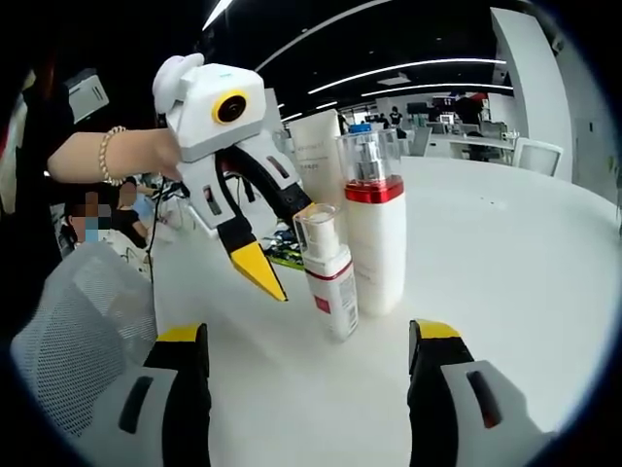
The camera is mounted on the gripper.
What is the depth value of the bottle seen at (327,258)? [cm] Tell me briefly.
Answer:
13.1 centimetres, roughly.
Width of the bottle seen at (327,258) please. [cm] Tell me briefly.
Answer:
Looks like 3.2 centimetres.
